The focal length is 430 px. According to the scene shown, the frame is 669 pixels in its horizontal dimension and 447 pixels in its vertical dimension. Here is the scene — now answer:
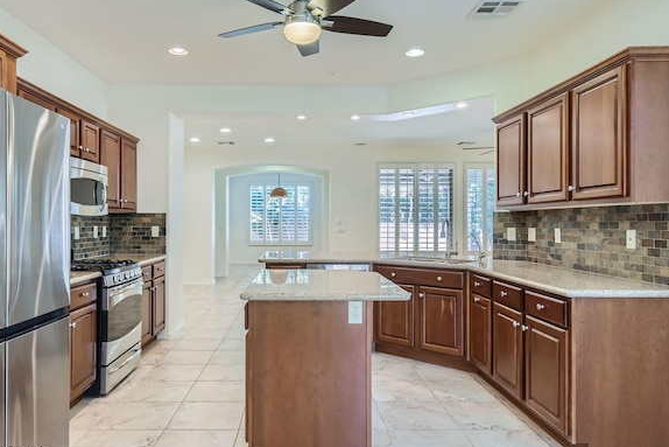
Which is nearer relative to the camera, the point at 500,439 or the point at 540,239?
the point at 500,439

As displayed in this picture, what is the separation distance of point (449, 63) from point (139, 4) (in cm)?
258

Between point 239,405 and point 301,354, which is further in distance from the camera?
point 239,405

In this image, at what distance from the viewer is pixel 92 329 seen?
2.95 metres

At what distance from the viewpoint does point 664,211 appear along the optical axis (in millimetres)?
2321

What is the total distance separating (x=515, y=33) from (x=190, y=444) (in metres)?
3.59

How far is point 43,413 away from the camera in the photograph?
1.88 meters

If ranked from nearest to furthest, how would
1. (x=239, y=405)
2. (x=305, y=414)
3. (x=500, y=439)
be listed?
(x=305, y=414), (x=500, y=439), (x=239, y=405)

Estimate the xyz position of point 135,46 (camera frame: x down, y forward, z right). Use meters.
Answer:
(-1.46, 3.51, -1.64)

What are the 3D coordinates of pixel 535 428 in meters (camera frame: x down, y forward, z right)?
(1.25, 2.60, 1.23)

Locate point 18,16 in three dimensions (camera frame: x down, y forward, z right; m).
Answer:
(-1.46, 3.02, -2.25)

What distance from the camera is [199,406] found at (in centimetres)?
289

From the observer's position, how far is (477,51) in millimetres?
3624

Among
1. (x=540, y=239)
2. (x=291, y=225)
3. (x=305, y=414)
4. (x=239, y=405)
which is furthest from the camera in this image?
(x=291, y=225)

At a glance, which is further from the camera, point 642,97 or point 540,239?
point 540,239

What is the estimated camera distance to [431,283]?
365cm

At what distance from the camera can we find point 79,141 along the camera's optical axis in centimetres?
346

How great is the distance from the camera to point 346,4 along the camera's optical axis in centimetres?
234

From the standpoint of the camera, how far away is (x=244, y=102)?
454 centimetres

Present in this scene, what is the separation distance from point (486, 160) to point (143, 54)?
6611mm

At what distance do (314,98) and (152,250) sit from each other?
236cm

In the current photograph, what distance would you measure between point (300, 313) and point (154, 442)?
121 centimetres

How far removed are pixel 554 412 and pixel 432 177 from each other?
6.24 meters
